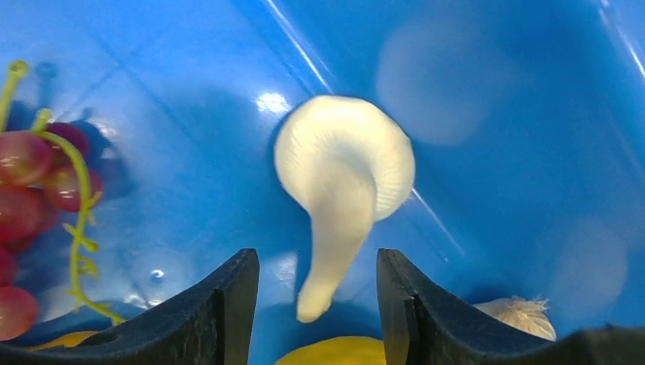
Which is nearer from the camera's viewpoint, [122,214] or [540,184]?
[540,184]

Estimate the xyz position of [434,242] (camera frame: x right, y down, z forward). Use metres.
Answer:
(0.058, 0.031, 0.215)

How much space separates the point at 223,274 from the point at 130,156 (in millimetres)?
94

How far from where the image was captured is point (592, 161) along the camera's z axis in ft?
0.36

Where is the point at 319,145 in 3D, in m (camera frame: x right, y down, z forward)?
(-0.001, -0.015, 0.177)

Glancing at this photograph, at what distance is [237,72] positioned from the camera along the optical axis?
0.611 ft

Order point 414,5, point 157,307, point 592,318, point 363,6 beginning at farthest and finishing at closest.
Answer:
point 592,318 → point 363,6 → point 414,5 → point 157,307

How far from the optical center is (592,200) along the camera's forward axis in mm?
120

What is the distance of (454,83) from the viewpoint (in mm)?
135

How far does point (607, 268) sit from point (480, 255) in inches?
3.05

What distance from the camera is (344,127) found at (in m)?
0.18

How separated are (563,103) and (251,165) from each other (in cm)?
12.9

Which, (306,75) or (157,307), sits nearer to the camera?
(157,307)

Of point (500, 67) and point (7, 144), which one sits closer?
point (500, 67)

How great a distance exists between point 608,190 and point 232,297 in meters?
0.10

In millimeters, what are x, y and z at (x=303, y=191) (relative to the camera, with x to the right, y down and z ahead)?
(-8, 4, 174)

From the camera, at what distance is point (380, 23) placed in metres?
0.14

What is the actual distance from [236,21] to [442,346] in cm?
16.1

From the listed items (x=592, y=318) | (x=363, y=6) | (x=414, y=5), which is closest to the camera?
(x=414, y=5)

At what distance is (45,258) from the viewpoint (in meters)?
0.18

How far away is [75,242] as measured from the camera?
6.02 inches

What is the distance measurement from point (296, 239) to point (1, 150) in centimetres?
11.7

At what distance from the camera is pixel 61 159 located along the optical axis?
0.512 ft
